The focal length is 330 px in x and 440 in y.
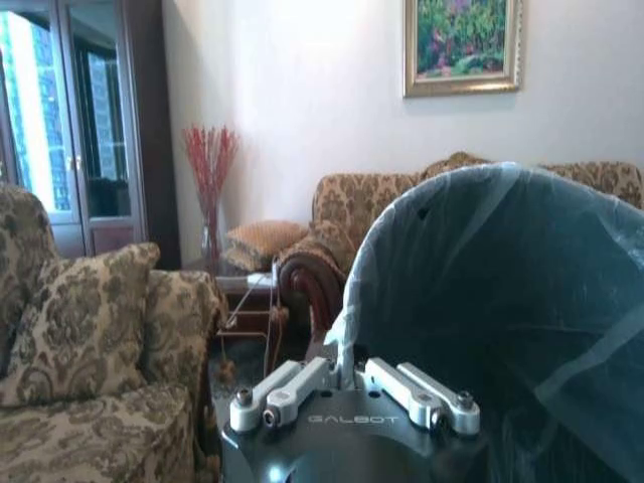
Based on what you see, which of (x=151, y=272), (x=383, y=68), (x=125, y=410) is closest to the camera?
(x=125, y=410)

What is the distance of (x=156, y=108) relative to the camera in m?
2.406

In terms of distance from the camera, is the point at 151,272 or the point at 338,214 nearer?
the point at 151,272

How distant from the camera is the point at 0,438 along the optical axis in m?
0.839

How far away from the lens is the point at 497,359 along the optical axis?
27.0cm

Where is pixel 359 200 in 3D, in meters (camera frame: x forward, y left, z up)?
(2.202, -0.226, 0.209)

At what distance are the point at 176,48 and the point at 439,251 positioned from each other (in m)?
2.874

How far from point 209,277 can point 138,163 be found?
133.7cm

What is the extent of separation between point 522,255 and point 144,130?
2.548 meters

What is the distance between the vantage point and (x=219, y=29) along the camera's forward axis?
2.504 metres

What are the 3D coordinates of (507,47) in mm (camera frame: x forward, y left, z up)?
(2311, -1291, 1034)

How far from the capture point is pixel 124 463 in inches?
30.19

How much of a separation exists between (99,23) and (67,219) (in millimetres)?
1035

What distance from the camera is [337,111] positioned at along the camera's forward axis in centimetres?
247.5

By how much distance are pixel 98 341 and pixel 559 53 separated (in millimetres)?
2959

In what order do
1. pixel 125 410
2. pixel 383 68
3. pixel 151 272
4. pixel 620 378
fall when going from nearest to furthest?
pixel 620 378, pixel 125 410, pixel 151 272, pixel 383 68

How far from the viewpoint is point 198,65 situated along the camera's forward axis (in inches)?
100.39

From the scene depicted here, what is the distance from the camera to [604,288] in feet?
0.701

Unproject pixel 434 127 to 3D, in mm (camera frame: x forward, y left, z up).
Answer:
(2423, -803, 639)

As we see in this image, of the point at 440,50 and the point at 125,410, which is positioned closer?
the point at 125,410

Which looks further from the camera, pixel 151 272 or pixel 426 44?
pixel 426 44

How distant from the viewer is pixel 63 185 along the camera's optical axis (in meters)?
2.308

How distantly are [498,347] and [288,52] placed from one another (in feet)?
8.247
